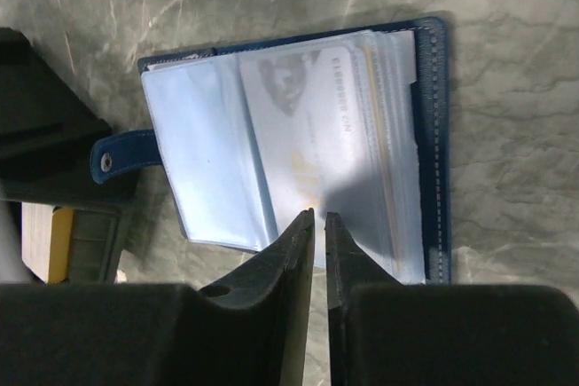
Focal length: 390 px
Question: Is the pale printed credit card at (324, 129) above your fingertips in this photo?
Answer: yes

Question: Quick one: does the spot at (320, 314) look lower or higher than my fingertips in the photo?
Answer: lower

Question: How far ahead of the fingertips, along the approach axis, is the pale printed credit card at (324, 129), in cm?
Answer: 1.9 cm

